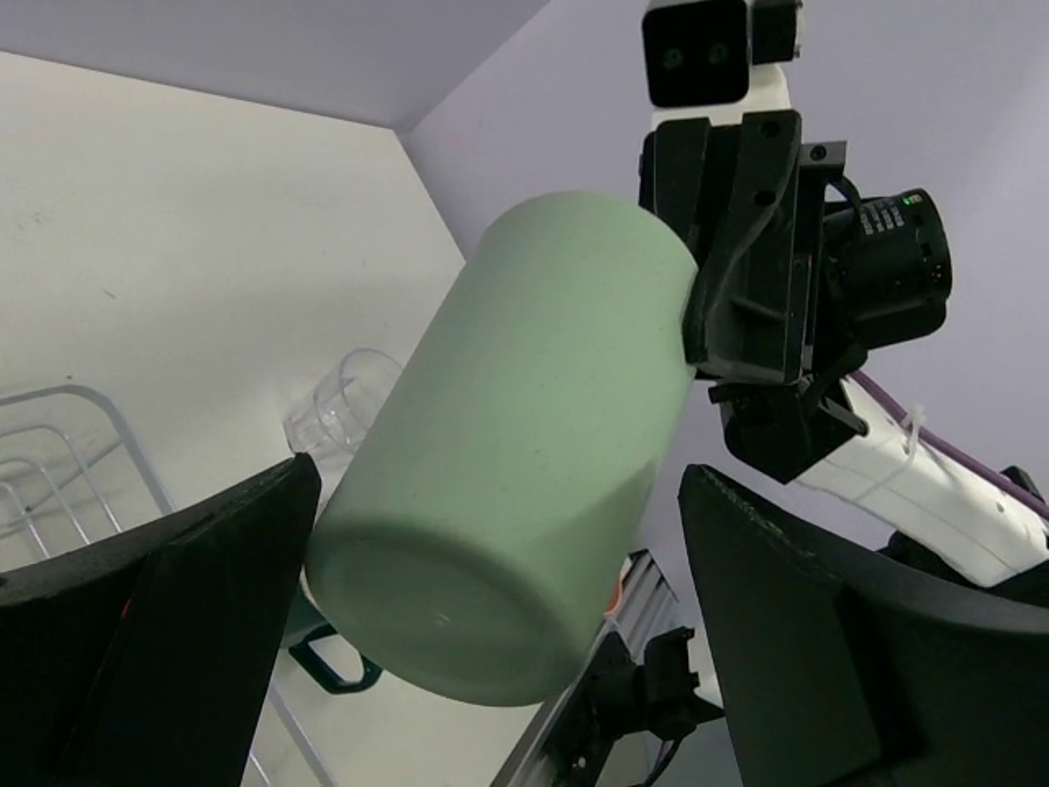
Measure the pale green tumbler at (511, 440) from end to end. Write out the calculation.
Actual span ≈ 13.8 cm
Edge pixels: (415, 685), (608, 197)
Apparent span = √((608 - 415)² + (685 - 197)²) = 525 px
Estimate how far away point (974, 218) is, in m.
0.675
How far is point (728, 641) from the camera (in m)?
0.115
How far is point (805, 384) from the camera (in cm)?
34.4
